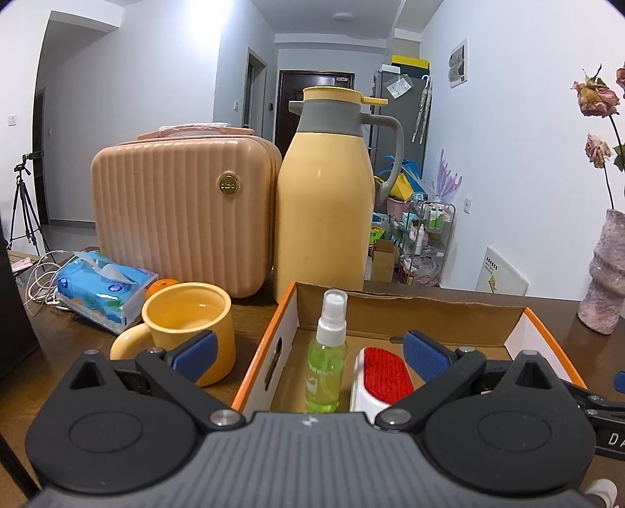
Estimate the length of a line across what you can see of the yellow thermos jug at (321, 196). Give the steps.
Physical size ≈ 14.7 cm
Edge pixels: (276, 189), (380, 205)
Size in the image = √((380 − 276)² + (205 − 189)²) = 105 px
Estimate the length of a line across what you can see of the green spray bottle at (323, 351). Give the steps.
Physical size ≈ 3.0 cm
Edge pixels: (308, 349), (346, 355)
Size in the image = √((346 − 308)² + (355 − 349)²) = 38 px
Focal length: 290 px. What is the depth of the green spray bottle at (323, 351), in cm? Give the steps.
Distance = focal length × physical size ÷ size in the image = 290 × 3.0 ÷ 38 = 22.9 cm
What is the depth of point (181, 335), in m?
0.238
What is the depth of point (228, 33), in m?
2.082
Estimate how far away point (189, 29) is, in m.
1.916
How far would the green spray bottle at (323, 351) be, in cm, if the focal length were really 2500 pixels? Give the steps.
Distance = focal length × physical size ÷ size in the image = 2500 × 3.0 ÷ 38 = 197.4 cm
